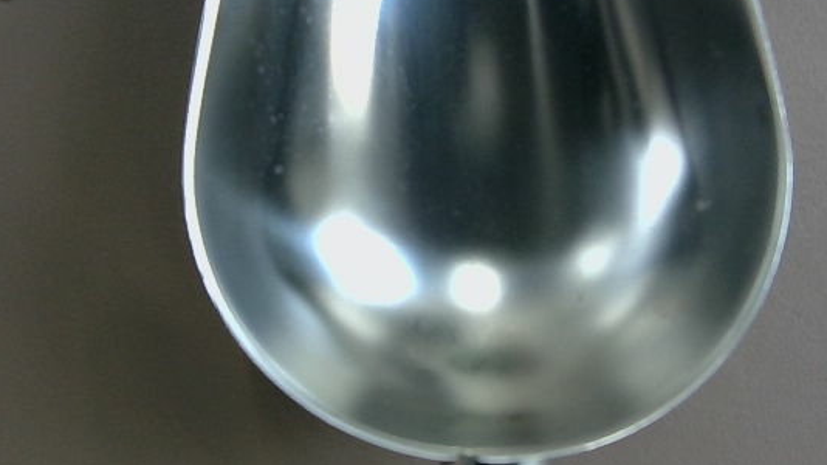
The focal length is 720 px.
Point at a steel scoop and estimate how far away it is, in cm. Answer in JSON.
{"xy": [487, 174], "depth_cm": 14.7}
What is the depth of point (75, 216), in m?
0.16
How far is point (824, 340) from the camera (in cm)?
15.7
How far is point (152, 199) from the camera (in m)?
0.16
